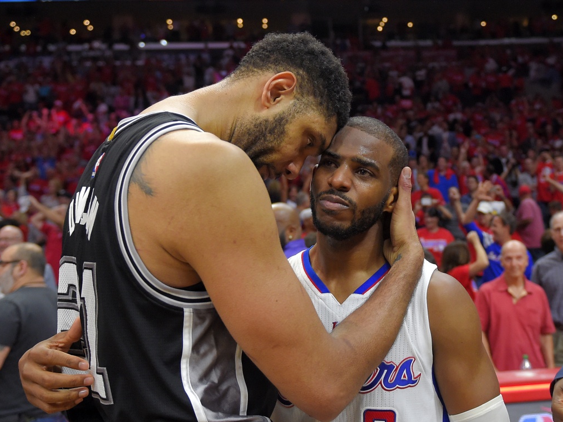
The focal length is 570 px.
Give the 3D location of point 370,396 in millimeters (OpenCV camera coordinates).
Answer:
(276, 573, 1777)

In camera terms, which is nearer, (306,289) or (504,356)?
(306,289)

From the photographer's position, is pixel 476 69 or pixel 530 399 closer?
pixel 530 399

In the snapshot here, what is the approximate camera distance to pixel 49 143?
11.1 m

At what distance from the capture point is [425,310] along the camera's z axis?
5.77 ft

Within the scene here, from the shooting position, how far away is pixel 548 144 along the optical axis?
12376 millimetres

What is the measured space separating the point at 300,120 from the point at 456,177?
840 centimetres

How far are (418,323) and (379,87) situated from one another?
14606 millimetres

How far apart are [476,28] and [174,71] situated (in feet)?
32.0

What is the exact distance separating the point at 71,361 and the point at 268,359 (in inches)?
20.3

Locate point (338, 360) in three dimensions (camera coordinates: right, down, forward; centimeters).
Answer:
(13, 34, 129)

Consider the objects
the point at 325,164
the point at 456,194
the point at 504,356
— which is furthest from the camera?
the point at 456,194

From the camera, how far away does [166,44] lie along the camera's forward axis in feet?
58.7

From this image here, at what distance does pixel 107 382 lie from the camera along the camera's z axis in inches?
53.1

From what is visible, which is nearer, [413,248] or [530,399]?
[413,248]

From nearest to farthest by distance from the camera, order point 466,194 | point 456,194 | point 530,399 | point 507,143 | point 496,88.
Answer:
1. point 530,399
2. point 456,194
3. point 466,194
4. point 507,143
5. point 496,88

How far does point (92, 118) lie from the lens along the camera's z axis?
1345 centimetres

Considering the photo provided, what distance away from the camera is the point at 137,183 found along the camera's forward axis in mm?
1282

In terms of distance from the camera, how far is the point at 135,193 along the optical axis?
1.28 meters

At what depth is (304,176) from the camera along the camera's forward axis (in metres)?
9.73

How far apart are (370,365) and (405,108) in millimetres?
14213

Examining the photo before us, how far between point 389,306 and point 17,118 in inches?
556

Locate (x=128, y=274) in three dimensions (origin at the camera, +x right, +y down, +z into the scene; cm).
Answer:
(-34, 14, 127)
